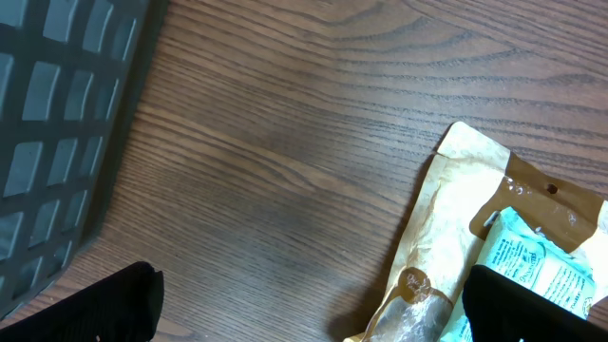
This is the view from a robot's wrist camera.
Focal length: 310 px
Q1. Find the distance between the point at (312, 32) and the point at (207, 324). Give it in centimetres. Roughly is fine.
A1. 24cm

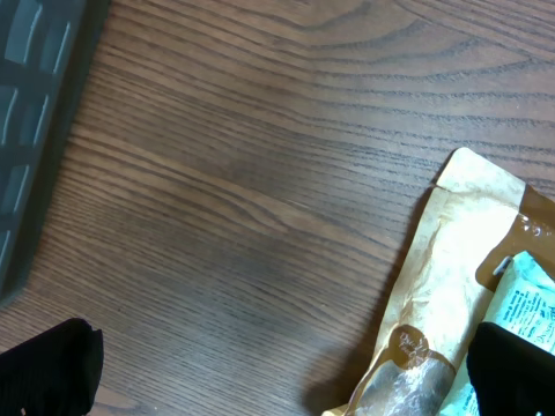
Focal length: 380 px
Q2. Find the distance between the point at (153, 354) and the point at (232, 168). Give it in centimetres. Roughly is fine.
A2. 13cm

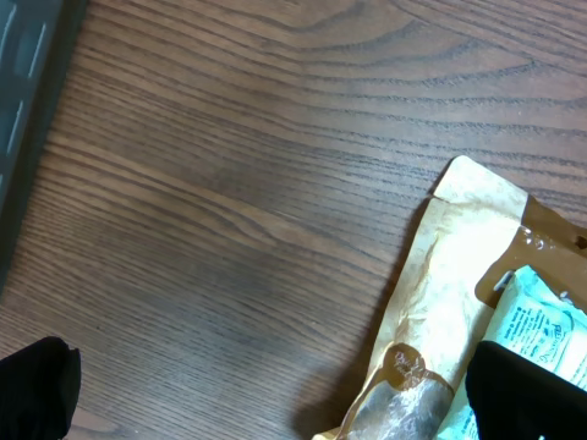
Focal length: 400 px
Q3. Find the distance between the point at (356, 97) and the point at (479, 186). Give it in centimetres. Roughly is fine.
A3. 8cm

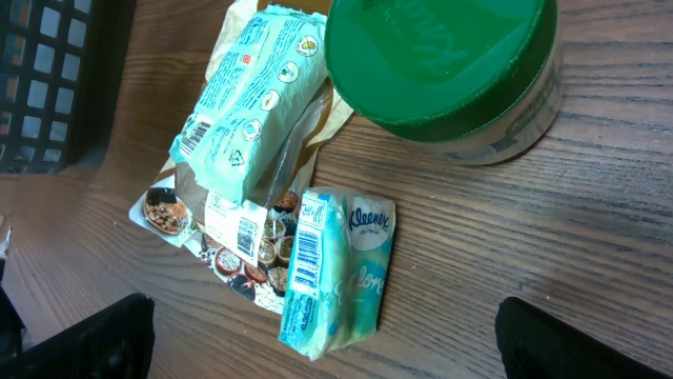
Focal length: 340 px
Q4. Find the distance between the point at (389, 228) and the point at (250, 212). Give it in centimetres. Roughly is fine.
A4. 8cm

